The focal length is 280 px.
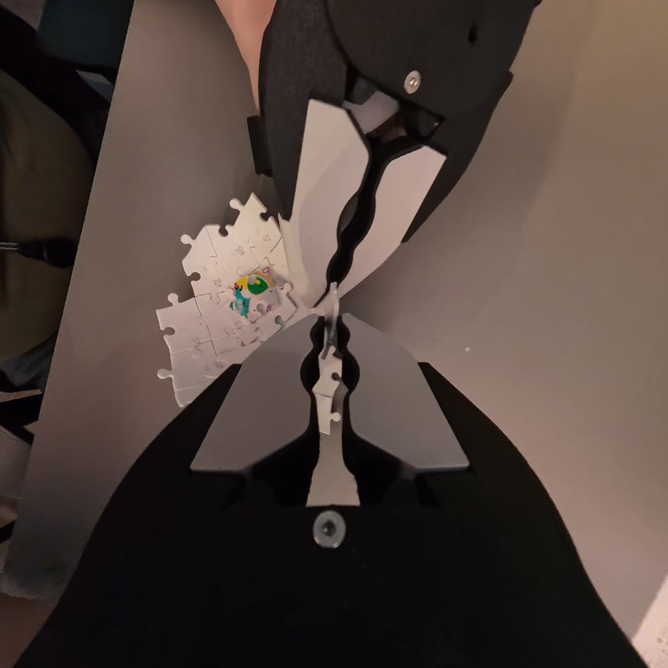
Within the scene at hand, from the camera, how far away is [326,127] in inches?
3.78

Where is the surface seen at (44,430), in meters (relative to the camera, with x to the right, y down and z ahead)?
(-0.227, 0.076, 0.220)

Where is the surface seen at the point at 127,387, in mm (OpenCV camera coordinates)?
(-153, 39, 208)

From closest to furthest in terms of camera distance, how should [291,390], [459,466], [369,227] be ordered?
1. [459,466]
2. [291,390]
3. [369,227]

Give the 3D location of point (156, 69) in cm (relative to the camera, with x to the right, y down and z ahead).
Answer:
(-12.9, -19.2, 20.4)

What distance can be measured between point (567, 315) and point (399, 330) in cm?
9.4

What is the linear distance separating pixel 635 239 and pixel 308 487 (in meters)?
0.24

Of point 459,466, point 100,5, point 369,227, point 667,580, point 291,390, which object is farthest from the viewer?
point 100,5

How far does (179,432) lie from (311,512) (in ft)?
0.14

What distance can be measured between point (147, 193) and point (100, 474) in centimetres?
21.3

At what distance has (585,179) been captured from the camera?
159mm

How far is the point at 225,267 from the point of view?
18.1cm

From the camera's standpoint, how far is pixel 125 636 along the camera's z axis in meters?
0.04

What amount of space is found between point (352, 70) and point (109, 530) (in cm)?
13.9

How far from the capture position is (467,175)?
6.67 inches

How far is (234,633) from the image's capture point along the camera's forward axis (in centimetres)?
3.9

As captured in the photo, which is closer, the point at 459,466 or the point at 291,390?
the point at 459,466

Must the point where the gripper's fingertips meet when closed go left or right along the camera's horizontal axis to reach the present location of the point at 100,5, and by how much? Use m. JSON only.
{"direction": "left", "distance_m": 0.284}

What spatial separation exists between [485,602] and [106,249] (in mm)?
277

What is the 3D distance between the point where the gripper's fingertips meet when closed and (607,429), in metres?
0.17

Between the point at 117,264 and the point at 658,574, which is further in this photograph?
the point at 117,264

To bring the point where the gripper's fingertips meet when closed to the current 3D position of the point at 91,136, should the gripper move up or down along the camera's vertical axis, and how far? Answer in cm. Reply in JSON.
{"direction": "up", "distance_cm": 25.2}

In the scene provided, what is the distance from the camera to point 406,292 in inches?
6.91

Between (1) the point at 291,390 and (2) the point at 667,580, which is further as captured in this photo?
(2) the point at 667,580

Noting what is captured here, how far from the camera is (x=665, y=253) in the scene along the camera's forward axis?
0.500 ft

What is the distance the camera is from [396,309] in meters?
0.18

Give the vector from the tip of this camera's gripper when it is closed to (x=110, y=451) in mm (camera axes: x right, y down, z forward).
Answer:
(-167, 95, 65)
